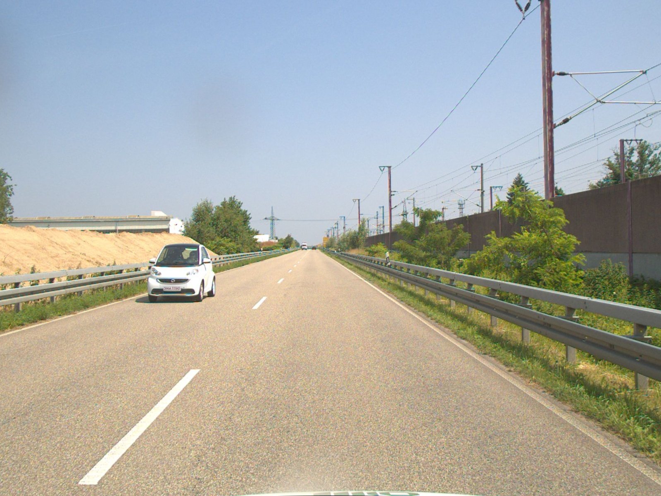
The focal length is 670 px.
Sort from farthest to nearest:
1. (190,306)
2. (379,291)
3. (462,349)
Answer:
(379,291)
(190,306)
(462,349)

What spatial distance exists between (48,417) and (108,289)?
13364 millimetres

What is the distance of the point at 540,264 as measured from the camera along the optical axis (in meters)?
18.5

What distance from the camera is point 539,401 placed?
6805 millimetres

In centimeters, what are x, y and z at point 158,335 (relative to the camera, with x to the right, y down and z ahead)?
(-295, 143, 1144)

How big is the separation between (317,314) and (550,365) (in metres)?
7.30

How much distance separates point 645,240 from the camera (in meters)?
20.7

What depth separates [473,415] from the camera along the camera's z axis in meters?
6.19

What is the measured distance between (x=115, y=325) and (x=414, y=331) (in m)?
5.71

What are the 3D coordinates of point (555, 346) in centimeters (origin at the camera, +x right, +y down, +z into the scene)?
(357, 149, 1062)

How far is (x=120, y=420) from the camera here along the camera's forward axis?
5.84 metres

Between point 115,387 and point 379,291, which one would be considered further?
point 379,291

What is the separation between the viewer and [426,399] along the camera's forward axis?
6.79 meters

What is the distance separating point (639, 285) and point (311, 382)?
12.7 m

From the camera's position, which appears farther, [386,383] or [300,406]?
[386,383]

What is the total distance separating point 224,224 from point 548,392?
6927 cm

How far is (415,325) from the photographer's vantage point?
13.1 meters

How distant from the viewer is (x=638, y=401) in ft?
19.9

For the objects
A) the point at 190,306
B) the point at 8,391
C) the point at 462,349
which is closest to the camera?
the point at 8,391

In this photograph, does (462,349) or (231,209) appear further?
(231,209)

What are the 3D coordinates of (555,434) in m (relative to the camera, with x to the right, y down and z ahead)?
(1.88, 1.48, 5.58)

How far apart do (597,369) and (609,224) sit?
16.1 meters

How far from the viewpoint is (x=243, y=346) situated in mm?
10157
